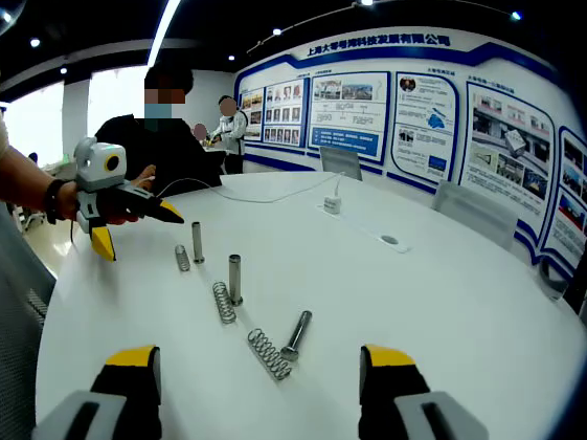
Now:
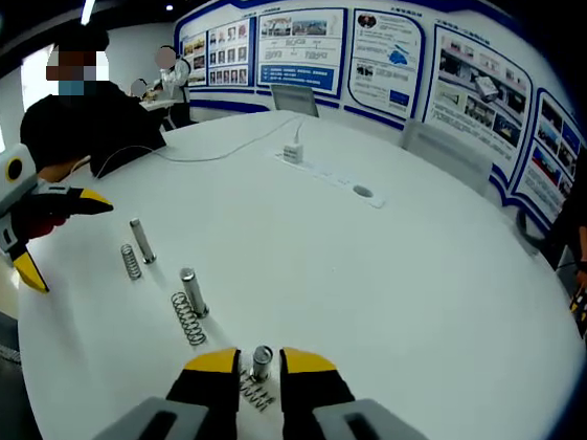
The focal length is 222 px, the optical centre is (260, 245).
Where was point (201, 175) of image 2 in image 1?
[251, 212]
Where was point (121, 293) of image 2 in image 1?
[169, 279]
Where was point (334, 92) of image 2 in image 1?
[378, 158]
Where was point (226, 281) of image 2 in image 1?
[261, 285]
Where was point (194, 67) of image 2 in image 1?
[250, 122]
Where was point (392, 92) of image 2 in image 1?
[431, 158]
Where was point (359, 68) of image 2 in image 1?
[401, 134]
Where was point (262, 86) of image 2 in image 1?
[312, 148]
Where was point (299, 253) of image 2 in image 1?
[326, 275]
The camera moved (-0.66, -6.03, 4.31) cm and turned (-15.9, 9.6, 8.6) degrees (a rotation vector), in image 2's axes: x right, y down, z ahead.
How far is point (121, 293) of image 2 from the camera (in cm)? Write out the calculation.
In image 1: (169, 279)
Lens distortion: too large to triangulate
Depth ≈ 20.3 cm
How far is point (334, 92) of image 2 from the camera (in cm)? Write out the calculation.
In image 1: (378, 158)
Lens distortion: too large to triangulate
Depth ≈ 170.6 cm
